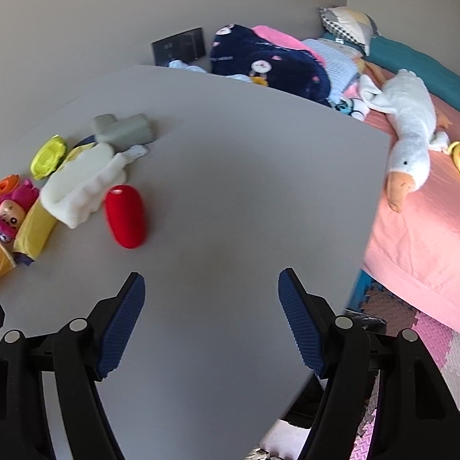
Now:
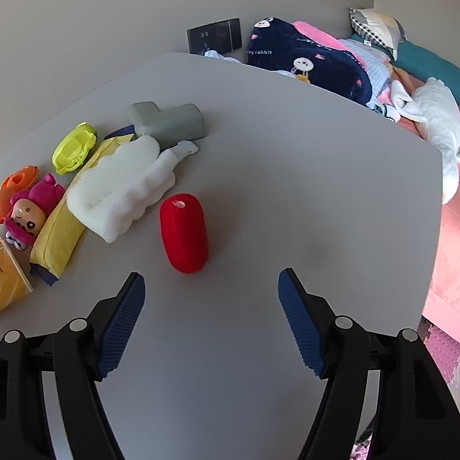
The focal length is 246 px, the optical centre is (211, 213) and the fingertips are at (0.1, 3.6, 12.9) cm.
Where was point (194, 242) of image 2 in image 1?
[129, 221]
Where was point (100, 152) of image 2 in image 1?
[67, 158]
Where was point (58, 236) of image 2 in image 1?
[35, 227]
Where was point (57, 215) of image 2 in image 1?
[33, 210]
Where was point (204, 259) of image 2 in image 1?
[142, 237]
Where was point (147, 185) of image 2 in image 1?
[99, 181]
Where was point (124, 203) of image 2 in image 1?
[81, 196]
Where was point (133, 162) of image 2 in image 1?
[91, 164]
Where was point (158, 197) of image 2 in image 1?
[107, 190]
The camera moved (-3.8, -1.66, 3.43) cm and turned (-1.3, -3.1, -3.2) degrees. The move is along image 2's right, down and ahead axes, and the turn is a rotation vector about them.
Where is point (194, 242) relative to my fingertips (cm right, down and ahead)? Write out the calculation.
In image 1: (129, 221)
Lens distortion: small
Corrected for the turn = (129, 221) rotated by (1.3, 3.1, 3.2) degrees = (143, 211)
Disparity in x = 143 - 194 = -51 px
Pixels from centre = 143 - 211 = -68 px
Depth = (focal length × move right - pixels from centre × move ahead) / disparity = (246 × (-3.8) - (-68) × 3.43) / (-51) = (-934.8 - (-233.24)) / (-51) = -701.56 / (-51) = 13.8 cm
Right of the camera = (x - centre x) × depth / focal length = (194 - 211) × 13.8 / 246 = -1.0 cm
Down from the camera = (y - centre y) × depth / focal length = (242 - 213) × 13.8 / 246 = 1.6 cm
From the fingertips = (right, down, depth) - fingertips = (-1.0, 1.6, 13.8) - (0.1, 3.6, 12.9) = (-1.1, -2.0, 0.9) cm
Would closing now pinch that exact spot? maybe
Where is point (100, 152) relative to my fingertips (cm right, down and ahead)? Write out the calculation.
In image 1: (67, 158)
Lens distortion: too large to triangulate
Depth by eye ≈ 19.2 cm
Right of the camera ≈ -9.6 cm
Down from the camera ≈ -5.3 cm
From the fingertips = (right, down, depth) - fingertips = (-9.6, -5.3, 19.2) - (0.1, 3.6, 12.9) = (-9.7, -8.9, 6.3) cm
Would closing now pinch that exact spot? no
